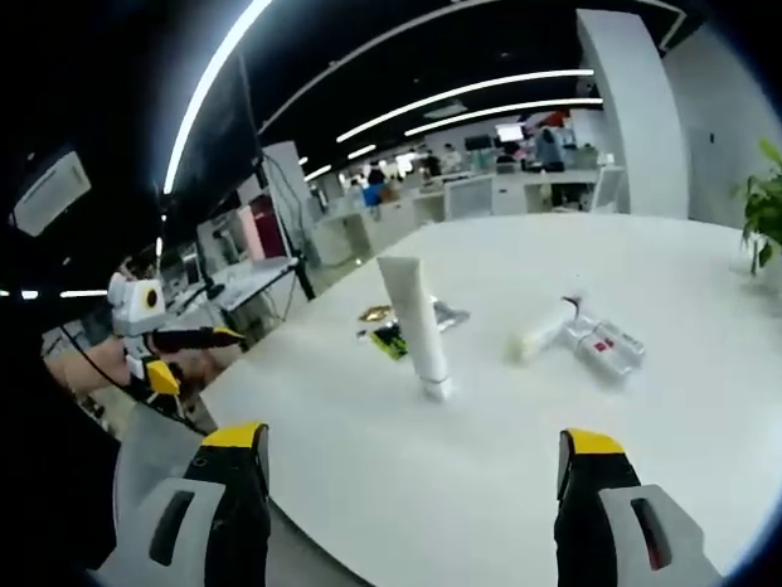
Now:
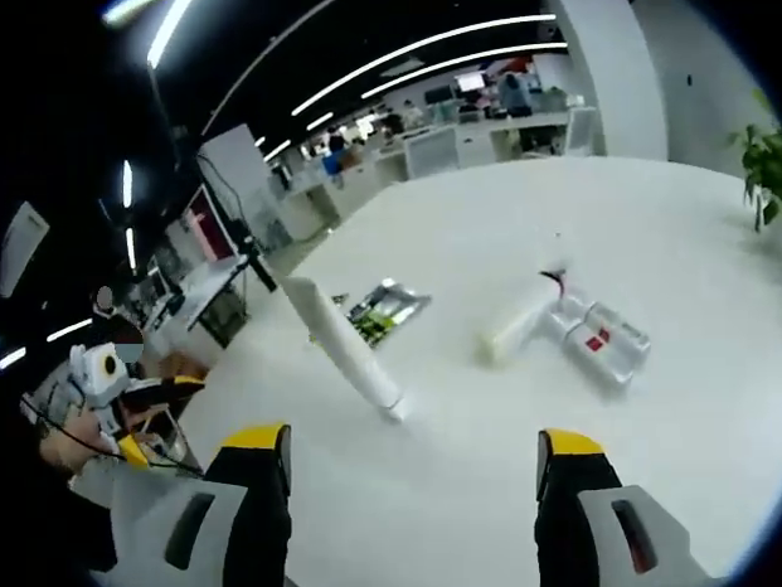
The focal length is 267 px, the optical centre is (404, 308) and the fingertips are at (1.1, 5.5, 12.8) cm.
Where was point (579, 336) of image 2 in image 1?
[589, 342]
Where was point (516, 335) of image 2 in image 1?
[540, 341]
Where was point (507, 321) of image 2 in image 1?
[533, 330]
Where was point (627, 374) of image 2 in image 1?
[626, 369]
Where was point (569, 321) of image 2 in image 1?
[581, 333]
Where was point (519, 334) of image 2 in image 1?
[542, 340]
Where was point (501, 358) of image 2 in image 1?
[527, 357]
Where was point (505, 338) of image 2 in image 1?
[532, 341]
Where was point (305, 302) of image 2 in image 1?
[402, 275]
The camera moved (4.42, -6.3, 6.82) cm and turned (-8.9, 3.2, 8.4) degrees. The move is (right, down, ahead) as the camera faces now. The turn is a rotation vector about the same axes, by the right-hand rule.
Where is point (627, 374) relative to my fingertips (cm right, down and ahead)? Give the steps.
In image 1: (626, 369)
Lens distortion: too large to triangulate
Estimated depth ≈ 17.4 cm
Right of the camera ≈ 20.3 cm
Down from the camera ≈ 6.0 cm
Offset = (right, down, depth) - fingertips = (20.3, 6.0, 17.4) - (1.1, 5.5, 12.8) = (19.2, 0.5, 4.6) cm
Between the fingers? no
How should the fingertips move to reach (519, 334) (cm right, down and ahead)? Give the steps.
In image 1: (542, 340)
Lens distortion: small
Corrected for the turn = (542, 340) rotated by (8.9, -3.2, -8.4) degrees = (524, 279)
Shift in y = 279 - 334 = -55 px
Pixels from centre = 279 - 308 = -29 px
Depth = (focal length * move down - pixels from centre * move ahead) / shift = (267 * (-6.3) - (-29) * 6.82) / (-55) = (-1682.1 - (-197.78)) / (-55) = -1484.32 / (-55) = 27.0 cm
Right of the camera ≈ 12.4 cm
Down from the camera ≈ 2.8 cm
Offset = (right, down, depth) - fingertips = (12.4, 2.8, 27.0) - (1.1, 5.5, 12.8) = (11.3, -2.7, 14.2) cm
Between the fingers? no
